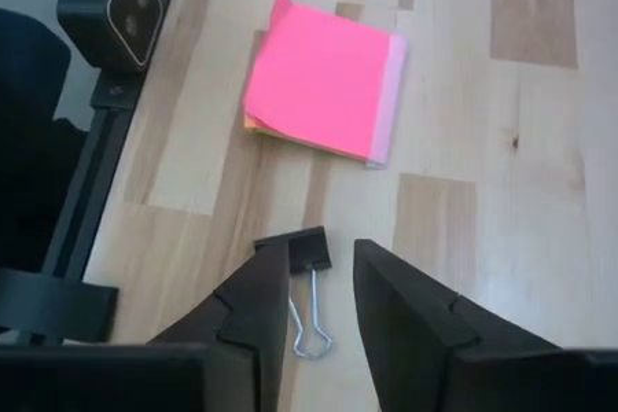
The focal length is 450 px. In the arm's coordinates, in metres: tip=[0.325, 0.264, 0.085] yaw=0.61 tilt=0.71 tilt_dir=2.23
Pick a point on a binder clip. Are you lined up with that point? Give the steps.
Binder clip: at (306, 242)
Where the gripper would land if lowered vertically: (312, 295)
Offset right in the image: about -0.002 m
Offset up in the image: about 0.023 m
Image right, in the arm's axes = (cos(yaw), sin(yaw)) = (cos(0.61), sin(0.61)) = (0.820, 0.573)
Image up, in the arm's axes = (-sin(yaw), cos(yaw)) = (-0.573, 0.820)
Move = offset right * image right + offset up * image up = -0.002 * (0.820, 0.573) + 0.023 * (-0.573, 0.820) = (-0.015, 0.018) m
Goal = tip + move = (0.325, 0.264) + (-0.015, 0.018) = (0.310, 0.282) m
Distance to move = sqrt((-0.015)^2 + 0.018^2) = 0.023 m
Lined up (within 0.02 m)? 0.023 >= 0.02, so no
